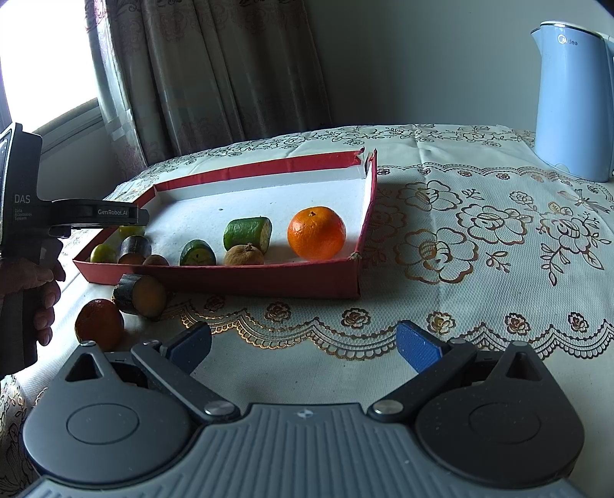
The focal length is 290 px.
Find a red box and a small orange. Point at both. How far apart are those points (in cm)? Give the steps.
Red box: pixel (295, 182), depth ≈ 34.2 cm
Small orange: pixel (316, 230), depth ≈ 20.4 cm
Difference across the image ≈ 7.4 cm
Depth difference = 34.2 − 20.4 = 13.8 cm
Distance = √(difference across the image² + depth difference²) = √(7.4² + 13.8²) = 15.7 cm
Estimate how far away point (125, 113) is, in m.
0.65
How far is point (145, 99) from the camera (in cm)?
65.5
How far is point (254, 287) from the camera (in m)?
0.20
